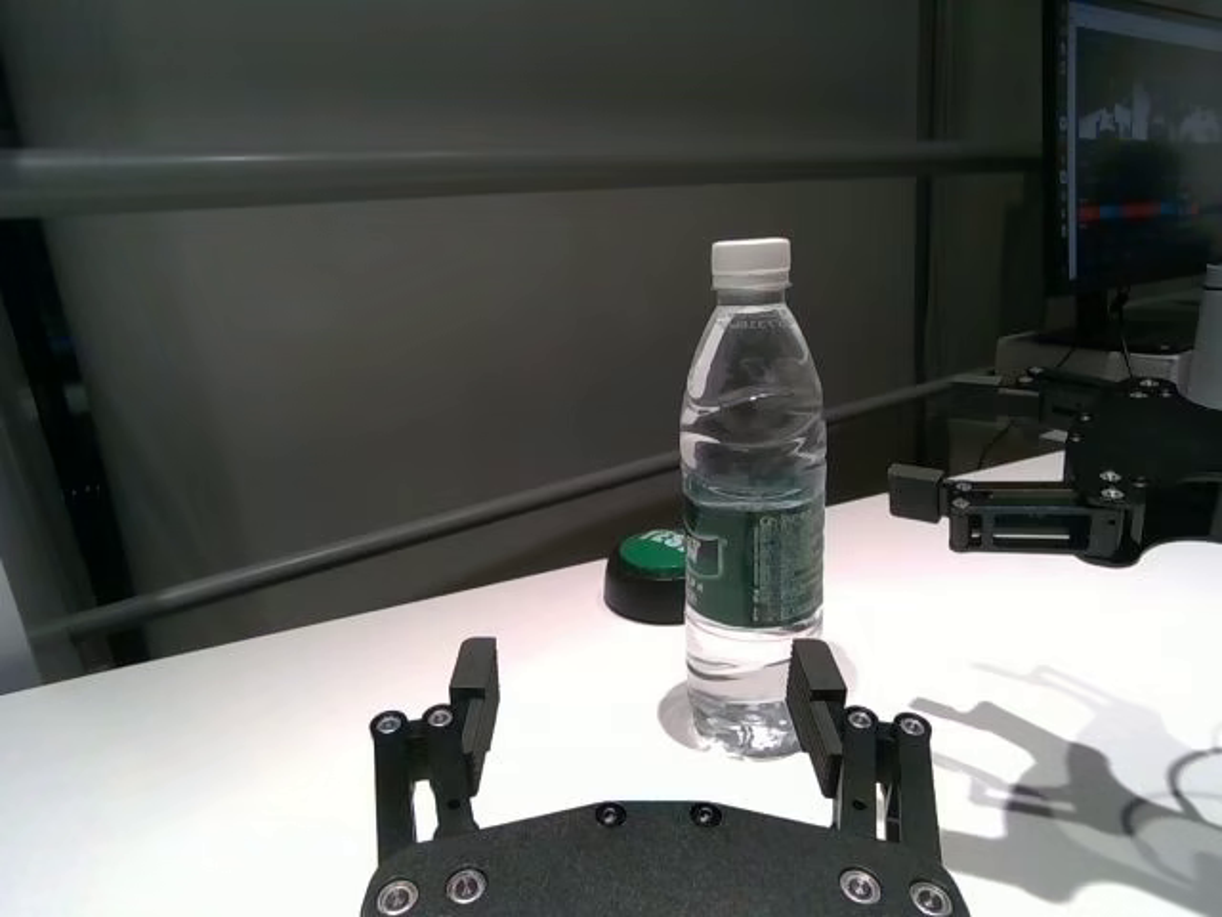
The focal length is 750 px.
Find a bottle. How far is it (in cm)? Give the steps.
Position in the image: (753, 434)
Endpoints: (753, 239), (753, 755)
Span in pixels = 755 - 239 = 516 px
True span ≈ 22.1 cm
Depth = focal length * true span / span in pixels = 750 * 22.1 / 516 = 32.1 cm
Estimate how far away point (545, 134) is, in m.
0.95
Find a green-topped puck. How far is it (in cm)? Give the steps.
Position in the image: (642, 587)
Endpoints: (644, 533), (644, 621)
Span in pixels = 621 - 533 = 88 px
True span ≈ 5.7 cm
Depth = focal length * true span / span in pixels = 750 * 5.7 / 88 = 48.6 cm
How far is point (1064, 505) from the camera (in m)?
0.22
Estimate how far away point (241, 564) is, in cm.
87.0
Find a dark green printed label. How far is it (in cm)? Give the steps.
Position in the image: (753, 562)
Endpoints: (688, 564), (820, 564)
Span in pixels = 820 - 688 = 132 px
True span ≈ 5.6 cm
Depth = focal length * true span / span in pixels = 750 * 5.6 / 132 = 31.8 cm
